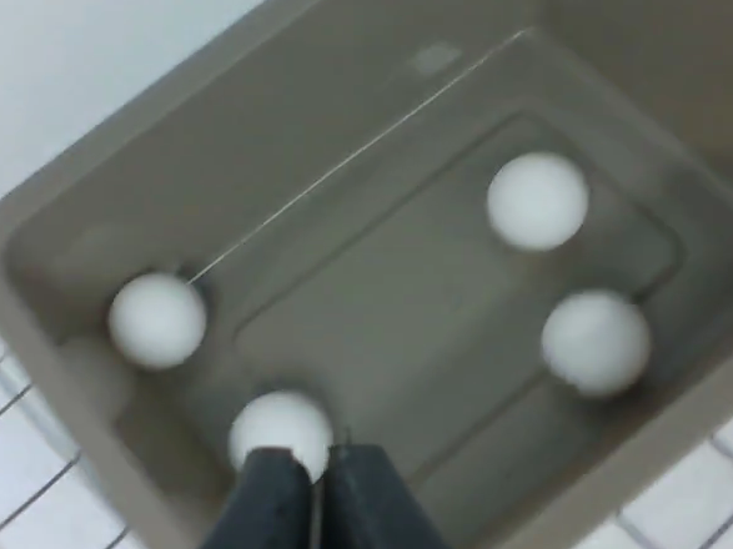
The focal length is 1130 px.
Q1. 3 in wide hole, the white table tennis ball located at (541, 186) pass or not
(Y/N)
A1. Y

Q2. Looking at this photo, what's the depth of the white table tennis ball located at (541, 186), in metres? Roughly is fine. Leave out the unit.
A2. 0.45

